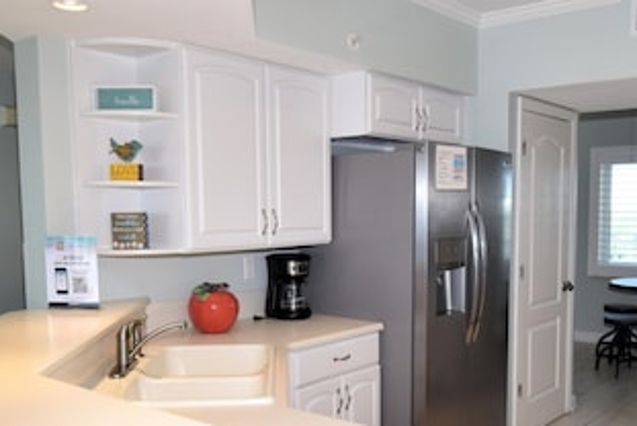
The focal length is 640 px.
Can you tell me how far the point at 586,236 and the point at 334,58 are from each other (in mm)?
4531

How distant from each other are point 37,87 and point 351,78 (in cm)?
139

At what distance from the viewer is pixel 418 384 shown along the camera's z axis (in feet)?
9.98

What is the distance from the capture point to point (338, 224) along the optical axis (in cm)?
339

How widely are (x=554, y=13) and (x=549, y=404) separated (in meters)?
2.45

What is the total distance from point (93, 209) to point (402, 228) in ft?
4.50

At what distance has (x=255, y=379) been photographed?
2317 mm

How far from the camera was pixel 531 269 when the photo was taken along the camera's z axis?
377 centimetres

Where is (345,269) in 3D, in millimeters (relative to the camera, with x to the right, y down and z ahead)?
(152, 298, 3357)

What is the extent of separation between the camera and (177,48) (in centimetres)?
281

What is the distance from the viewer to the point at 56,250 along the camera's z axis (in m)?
2.75

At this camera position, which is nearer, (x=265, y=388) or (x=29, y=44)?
(x=265, y=388)

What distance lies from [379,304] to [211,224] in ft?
3.01

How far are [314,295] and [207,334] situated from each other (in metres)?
0.67

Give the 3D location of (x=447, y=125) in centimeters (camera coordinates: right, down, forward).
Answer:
(75, -50, 363)

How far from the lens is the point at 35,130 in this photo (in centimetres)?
285

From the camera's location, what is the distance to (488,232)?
3349 mm

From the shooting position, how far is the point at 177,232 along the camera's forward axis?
113 inches

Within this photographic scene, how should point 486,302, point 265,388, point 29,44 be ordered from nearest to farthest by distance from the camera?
point 265,388 → point 29,44 → point 486,302

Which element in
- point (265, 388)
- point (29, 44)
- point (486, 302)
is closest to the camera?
point (265, 388)

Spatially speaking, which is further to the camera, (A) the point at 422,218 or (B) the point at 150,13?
(A) the point at 422,218

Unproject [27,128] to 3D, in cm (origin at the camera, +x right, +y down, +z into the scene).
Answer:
(-119, -35, 288)
